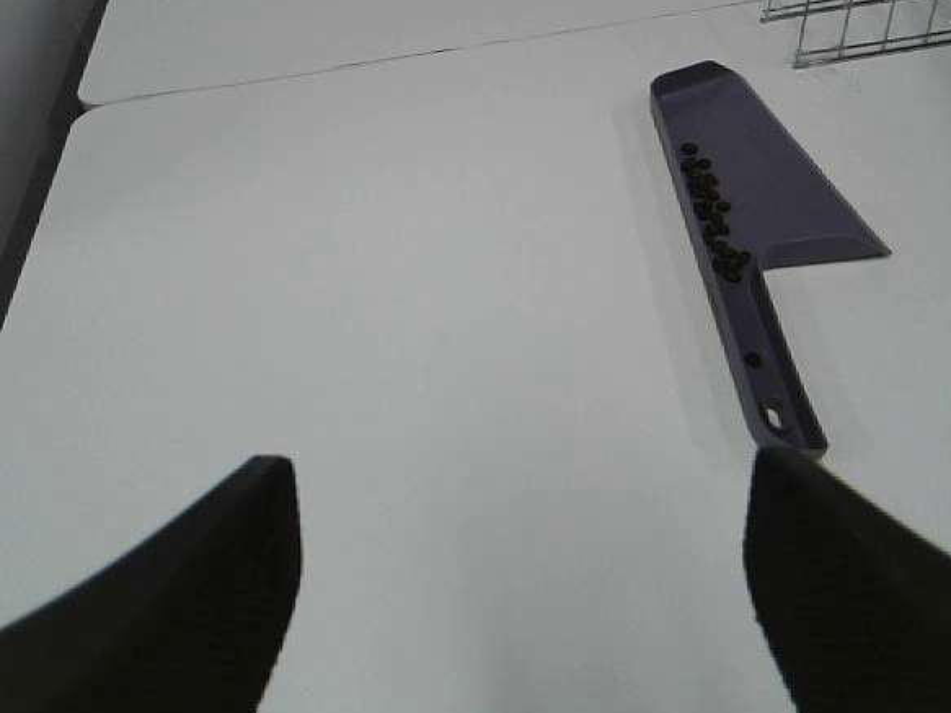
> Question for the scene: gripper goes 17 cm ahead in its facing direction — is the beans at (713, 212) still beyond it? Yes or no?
yes
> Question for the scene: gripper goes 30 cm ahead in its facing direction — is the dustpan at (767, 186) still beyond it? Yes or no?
yes
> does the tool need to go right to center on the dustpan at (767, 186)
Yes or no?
yes
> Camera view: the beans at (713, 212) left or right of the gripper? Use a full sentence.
The lateral correction needed for the beans at (713, 212) is to the right.
